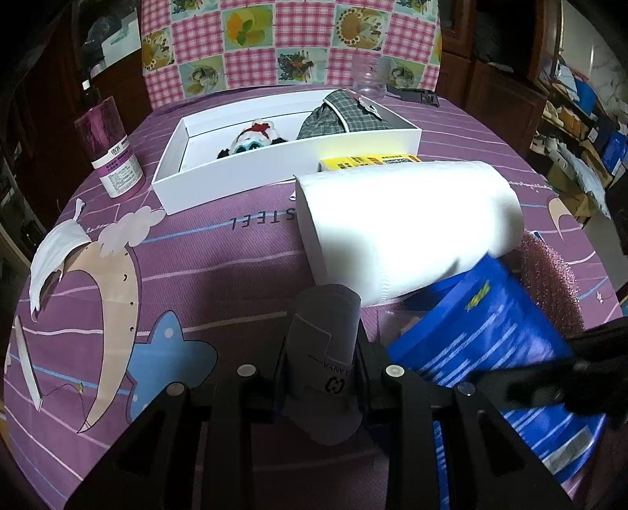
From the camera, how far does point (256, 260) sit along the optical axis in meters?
0.160

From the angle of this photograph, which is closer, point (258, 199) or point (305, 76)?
point (258, 199)

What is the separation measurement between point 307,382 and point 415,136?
0.242 metres

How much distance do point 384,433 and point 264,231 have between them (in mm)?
153

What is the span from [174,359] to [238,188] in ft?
0.501

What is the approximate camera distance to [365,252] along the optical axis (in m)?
0.100

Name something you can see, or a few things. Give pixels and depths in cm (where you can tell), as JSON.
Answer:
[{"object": "rolled grey cloth", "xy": [324, 353], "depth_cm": 8.4}, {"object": "white face mask", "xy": [55, 251]}, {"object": "clear glass", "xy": [369, 79]}, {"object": "blue pouch", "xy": [499, 345]}, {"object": "yellow packet", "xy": [369, 162]}, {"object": "purple tablecloth", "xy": [220, 267], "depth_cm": 15.7}]

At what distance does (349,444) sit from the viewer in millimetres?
93

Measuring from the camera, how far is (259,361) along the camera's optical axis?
0.086 metres

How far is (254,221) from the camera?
0.182 metres

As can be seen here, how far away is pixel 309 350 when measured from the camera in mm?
86

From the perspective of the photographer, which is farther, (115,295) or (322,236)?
(115,295)

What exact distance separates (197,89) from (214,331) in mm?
626

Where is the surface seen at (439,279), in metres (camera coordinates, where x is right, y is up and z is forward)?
(0.067, -0.009, 0.124)

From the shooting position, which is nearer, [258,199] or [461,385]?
[461,385]

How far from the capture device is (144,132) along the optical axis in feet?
1.269

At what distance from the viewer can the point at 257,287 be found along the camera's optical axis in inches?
5.80

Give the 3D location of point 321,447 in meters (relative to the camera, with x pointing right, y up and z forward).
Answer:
(0.001, -0.090, 0.093)
